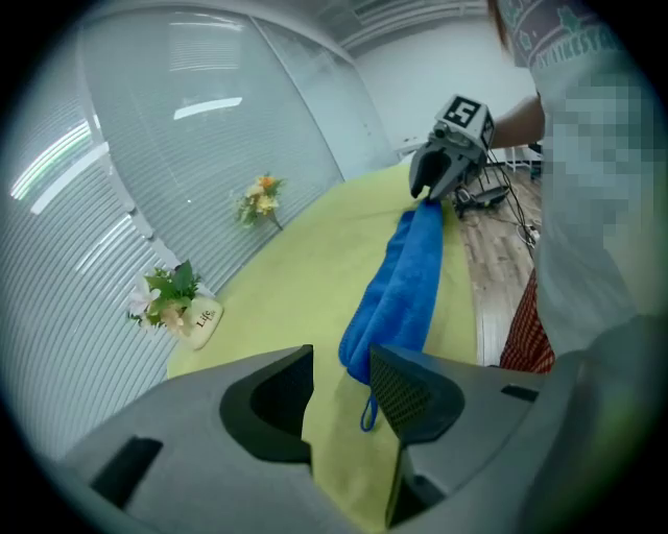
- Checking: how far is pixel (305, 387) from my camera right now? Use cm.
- Approximately 9.3 cm.
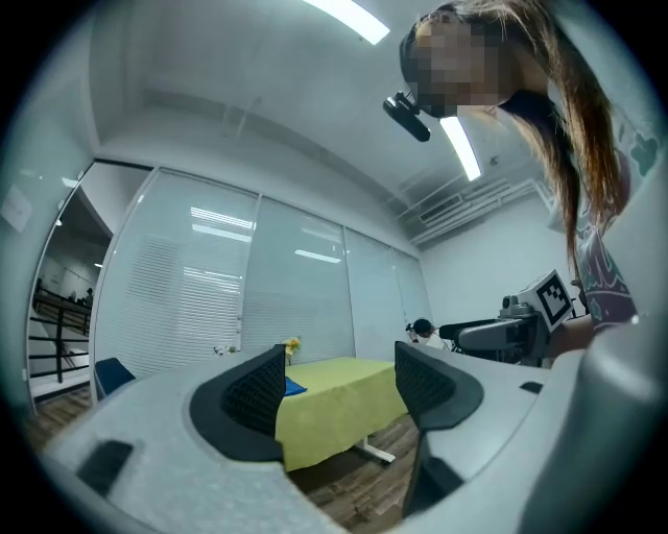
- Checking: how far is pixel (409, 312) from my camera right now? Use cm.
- Approximately 236.3 cm.
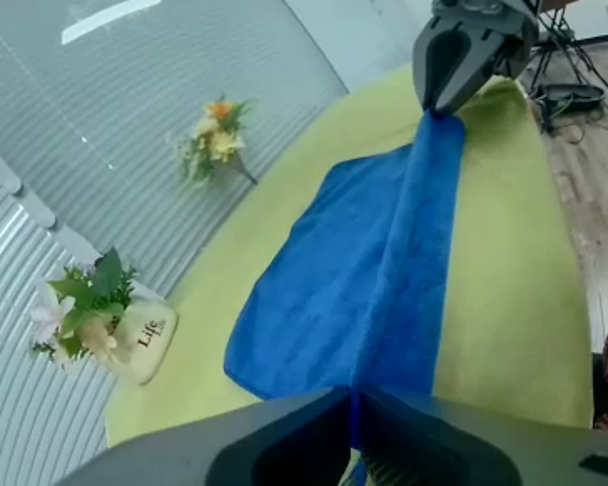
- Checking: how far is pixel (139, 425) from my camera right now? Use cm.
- Approximately 26.0 cm.
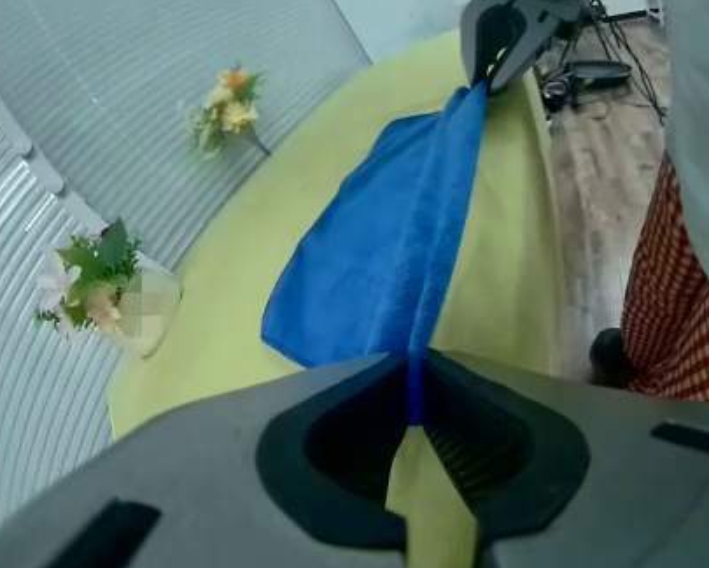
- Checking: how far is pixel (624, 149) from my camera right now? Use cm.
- Approximately 74.3 cm.
